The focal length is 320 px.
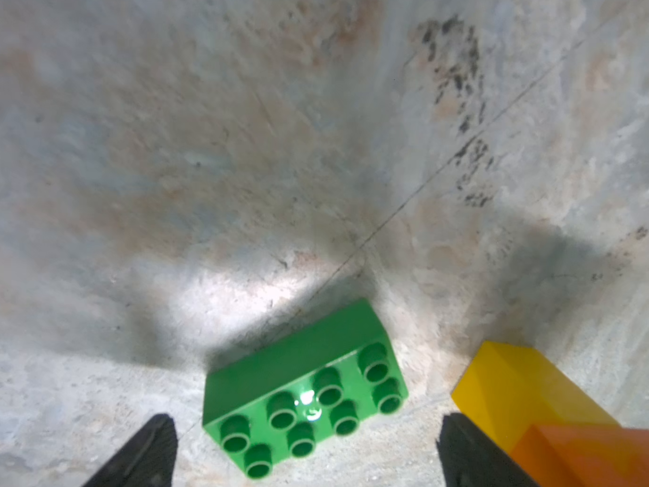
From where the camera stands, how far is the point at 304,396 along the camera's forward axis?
10.2 centimetres

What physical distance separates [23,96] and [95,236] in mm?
34

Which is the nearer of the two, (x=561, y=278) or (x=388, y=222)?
(x=388, y=222)

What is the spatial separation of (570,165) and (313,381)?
11.2cm

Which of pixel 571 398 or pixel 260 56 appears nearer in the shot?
pixel 260 56

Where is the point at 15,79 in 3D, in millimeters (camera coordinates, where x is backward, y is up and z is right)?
(-66, 34, -68)

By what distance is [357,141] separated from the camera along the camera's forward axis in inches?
3.61

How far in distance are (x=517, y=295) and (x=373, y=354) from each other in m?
0.074

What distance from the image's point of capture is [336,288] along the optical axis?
111 millimetres

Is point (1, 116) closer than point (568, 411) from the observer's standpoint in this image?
Yes

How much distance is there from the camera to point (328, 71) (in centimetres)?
8.3

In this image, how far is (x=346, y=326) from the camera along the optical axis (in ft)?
0.354

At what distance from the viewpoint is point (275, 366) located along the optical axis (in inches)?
4.11

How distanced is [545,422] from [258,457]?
9.7cm

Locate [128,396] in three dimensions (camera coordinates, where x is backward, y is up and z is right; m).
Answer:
(-0.107, -0.050, -0.069)

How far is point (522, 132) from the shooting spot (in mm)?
104

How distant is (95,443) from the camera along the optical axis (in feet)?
0.366

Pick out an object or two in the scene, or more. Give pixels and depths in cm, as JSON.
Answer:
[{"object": "yellow brick", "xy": [497, 387], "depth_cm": 12.9}, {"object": "dark green brick", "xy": [304, 393], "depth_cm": 10.1}, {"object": "orange brick", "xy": [595, 461], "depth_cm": 9.6}]
